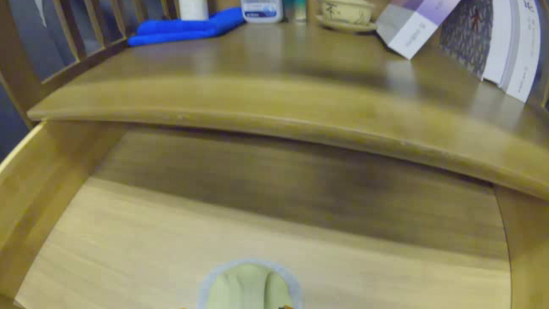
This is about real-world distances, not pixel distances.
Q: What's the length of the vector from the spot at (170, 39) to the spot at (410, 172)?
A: approx. 0.35 m
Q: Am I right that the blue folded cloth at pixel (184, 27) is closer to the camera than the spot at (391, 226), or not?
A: nope
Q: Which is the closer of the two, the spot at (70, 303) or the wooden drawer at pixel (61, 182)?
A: the spot at (70, 303)
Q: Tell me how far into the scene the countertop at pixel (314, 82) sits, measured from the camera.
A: approx. 0.19 m
